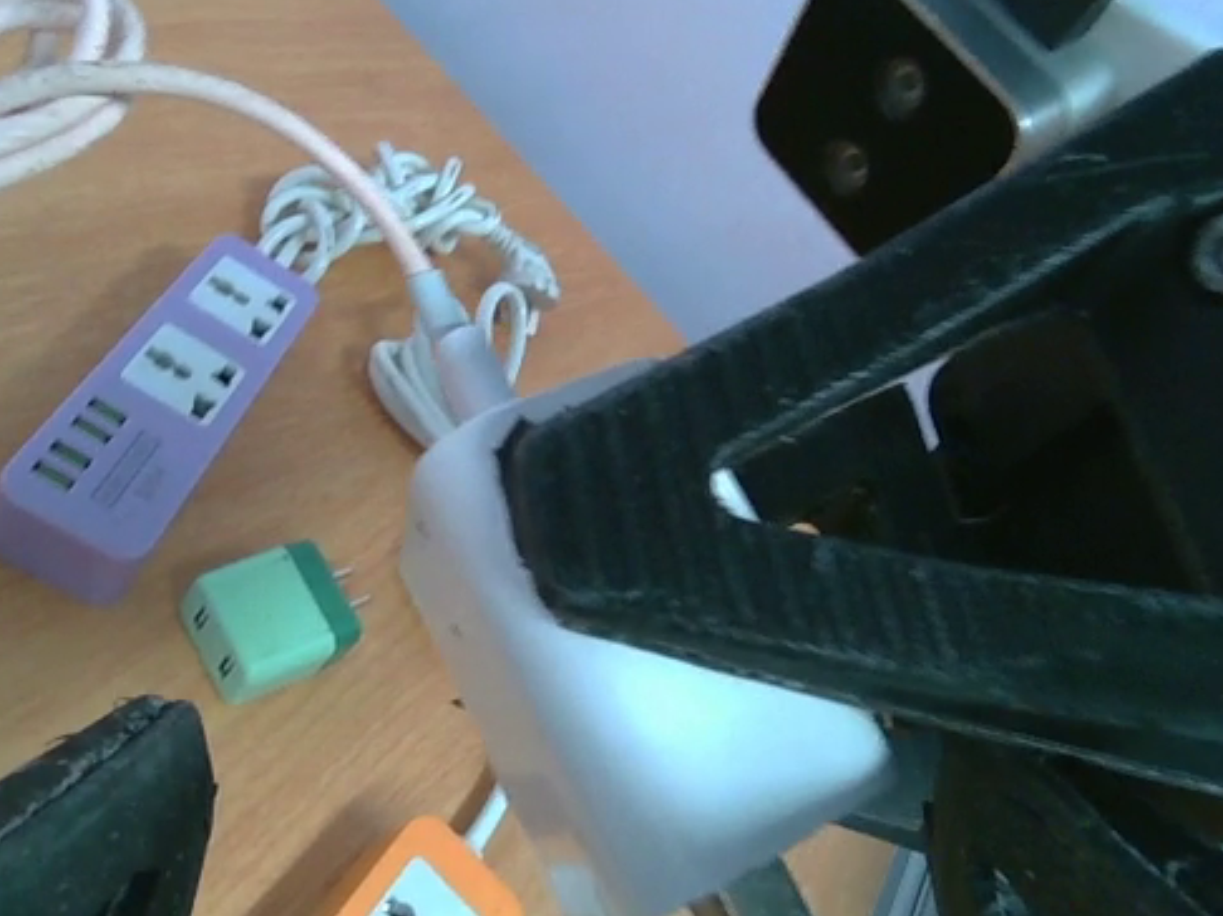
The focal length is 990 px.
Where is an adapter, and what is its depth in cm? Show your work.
Pixel: (94, 491)
Edge pixels: (88, 375), (213, 460)
Apparent size = sqrt((213 - 88)^2 + (460 - 375)^2) = 151 px
Real size ≈ 4.9 cm
Depth = focal length * real size / apparent size = 990 * 4.9 / 151 = 32.1 cm
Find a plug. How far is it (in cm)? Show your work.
Pixel: (268, 620)
Edge pixels: (196, 649), (341, 591)
Apparent size = sqrt((341 - 196)^2 + (649 - 591)^2) = 156 px
Real size ≈ 4.9 cm
Depth = focal length * real size / apparent size = 990 * 4.9 / 156 = 31.1 cm
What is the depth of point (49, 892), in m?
0.069
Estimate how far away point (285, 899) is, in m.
0.290
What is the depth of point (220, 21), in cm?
54.6
